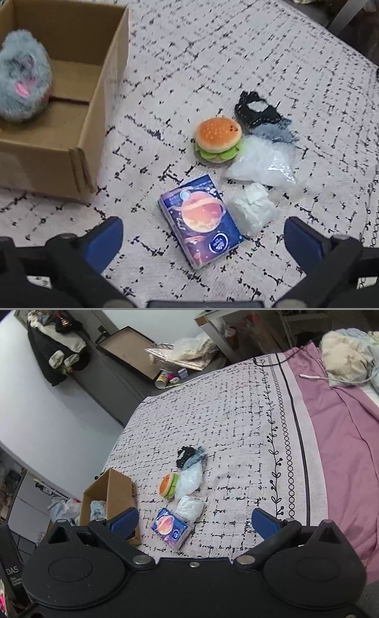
<question>Tell me how far into the scene the spot at x=327, y=83 sits, measured from the camera. I need it in centimetres.</question>
<answer>48.5</answer>
<question>Length of the straight line joining the white black-patterned cover @ x=248, y=36 and the open cardboard box @ x=89, y=139? I need it in centimetres.</question>
<answer>39.1</answer>
<question>Looking at this photo, is the white black-patterned cover @ x=248, y=36 or the open cardboard box @ x=89, y=139 farther from where the picture was taken?</question>
<answer>white black-patterned cover</answer>
<question>The burger plush @ x=217, y=139 vs the blue tissue pack @ x=201, y=219: is the first one nearer the camera?</question>
<answer>Nope.</answer>
<question>The spot at x=171, y=91 vs the spot at x=179, y=47, which is nearer the lens?</question>
<answer>spot at x=171, y=91</answer>
<question>Distance of the grey furry plush @ x=18, y=83 from the lens? I need it in centimetres.</question>
<answer>26.1</answer>
<question>i need the depth for the white crumpled wad @ x=253, y=207
I need it in centimetres.</question>
<answer>26.8</answer>
